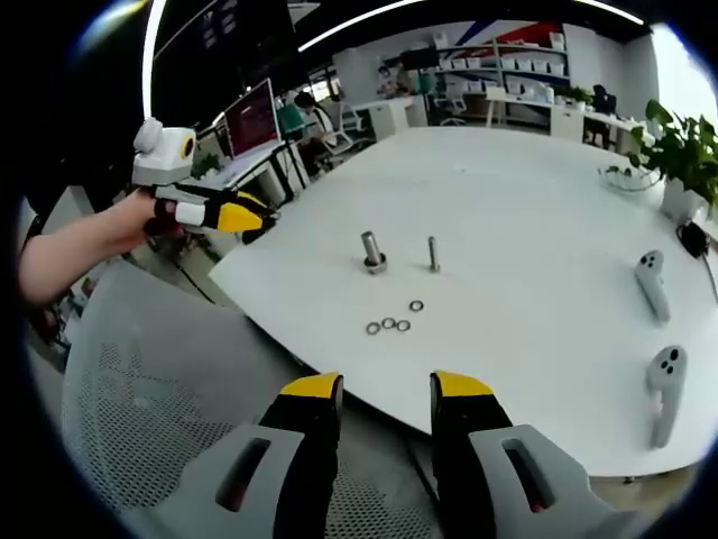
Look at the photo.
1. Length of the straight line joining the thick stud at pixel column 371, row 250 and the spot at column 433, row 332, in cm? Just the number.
15.0
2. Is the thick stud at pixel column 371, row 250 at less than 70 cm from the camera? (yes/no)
Yes.
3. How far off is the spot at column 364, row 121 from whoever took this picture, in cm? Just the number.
345.2
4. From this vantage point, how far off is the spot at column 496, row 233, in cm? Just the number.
37.4
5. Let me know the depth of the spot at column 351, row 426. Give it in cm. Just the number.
21.6
